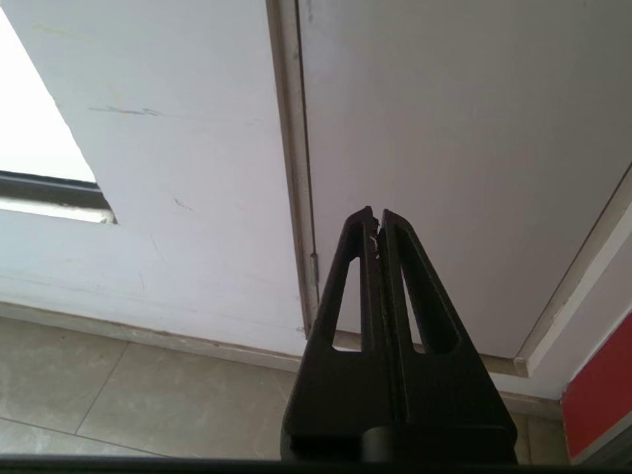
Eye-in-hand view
> From this vantage point, how far off is pixel (x=158, y=91)? Report lengths in centimetres.
around 68.3 centimetres
> Distance of pixel (x=99, y=137) from the lens? Report lengths in centimetres.
around 77.8 centimetres
> In this picture, how far from the camera is pixel (x=389, y=149)? Report lengths in centimetres.
around 70.1 centimetres
> How far from pixel (x=389, y=149) is pixel (x=99, y=137)? Report lengths in centimetres.
around 51.0 centimetres
> Which is closer: pixel (x=60, y=188), pixel (x=69, y=297)?
pixel (x=60, y=188)
> how far apart pixel (x=561, y=66) and pixel (x=60, y=188)
Report lengths in centimetres.
around 99.9 centimetres
